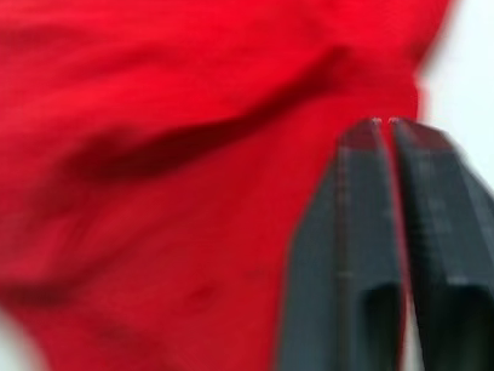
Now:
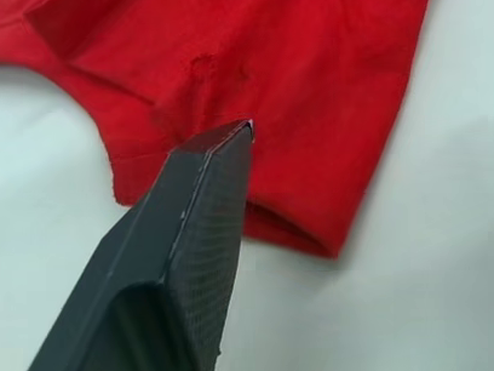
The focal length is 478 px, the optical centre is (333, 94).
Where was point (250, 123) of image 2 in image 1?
on the gripper
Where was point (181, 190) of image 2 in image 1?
on the gripper
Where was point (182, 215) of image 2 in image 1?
on the gripper
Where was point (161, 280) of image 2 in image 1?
on the gripper
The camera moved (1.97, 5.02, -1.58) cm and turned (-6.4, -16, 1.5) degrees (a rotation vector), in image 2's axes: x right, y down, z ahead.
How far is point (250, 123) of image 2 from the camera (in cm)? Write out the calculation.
Match in image 1: it moves with the camera, so can't triangulate
Depth ≈ 9.4 cm
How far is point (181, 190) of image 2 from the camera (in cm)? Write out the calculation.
Match in image 1: it moves with the camera, so can't triangulate
Depth ≈ 6.8 cm
